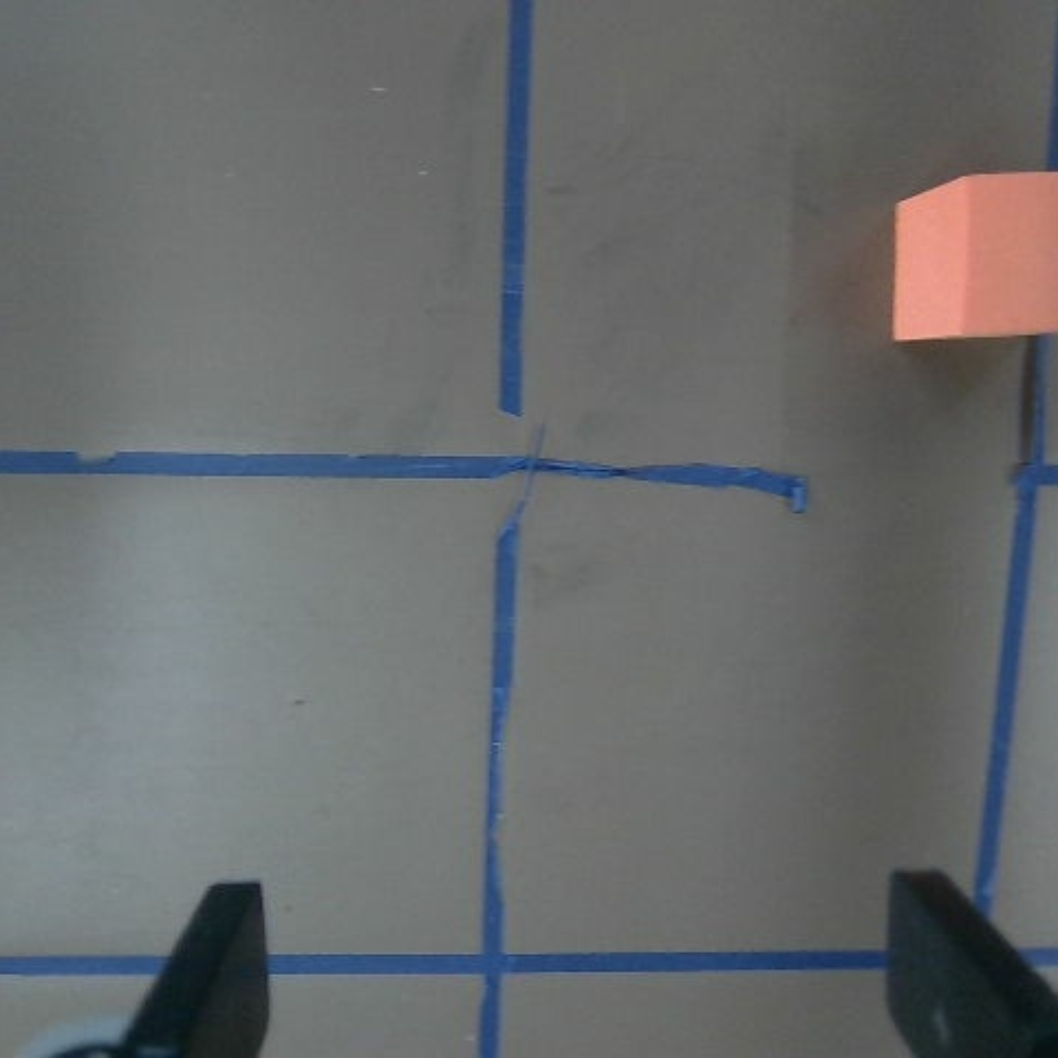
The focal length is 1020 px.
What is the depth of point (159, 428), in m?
0.447
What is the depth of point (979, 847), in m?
0.489
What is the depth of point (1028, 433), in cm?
46.0
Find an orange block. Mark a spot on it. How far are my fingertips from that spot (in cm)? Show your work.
Where the fingertips would meet: at (569, 900), depth ≈ 16.0 cm
Orange block: at (1001, 252), depth ≈ 39.0 cm
Forward = object depth - fingertip depth = 39.0 - 16.0 = 23.0 cm
Right of the fingertips ≈ 18.3 cm
Down from the fingertips ≈ -16.5 cm
Distance = sqrt(forward^2 + right^2 + down^2) = sqrt(23.0^2 + 18.3^2 + (-16.5)^2) = 33.7 cm
